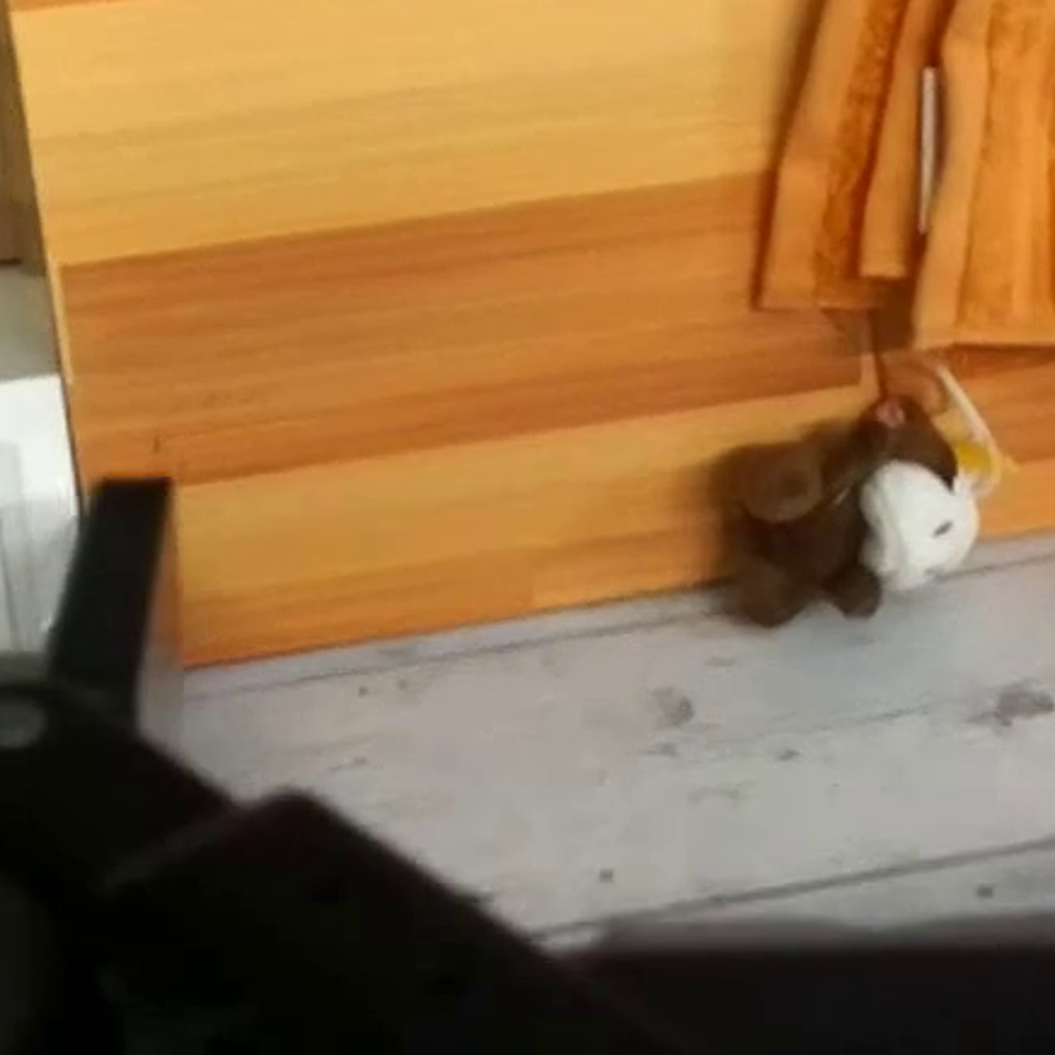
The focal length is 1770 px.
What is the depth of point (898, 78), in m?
0.418
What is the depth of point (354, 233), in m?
0.421
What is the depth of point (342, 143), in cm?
41.5
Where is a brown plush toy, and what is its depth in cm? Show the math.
Pixel: (792, 482)
Opposite edges: (832, 432), (851, 615)
Apparent span = √((851 - 832)² + (615 - 432)²) = 184 px
Physical span ≈ 4.6 cm
Distance = focal length · physical span / apparent span = 1770 · 4.6 / 184 = 44.2 cm
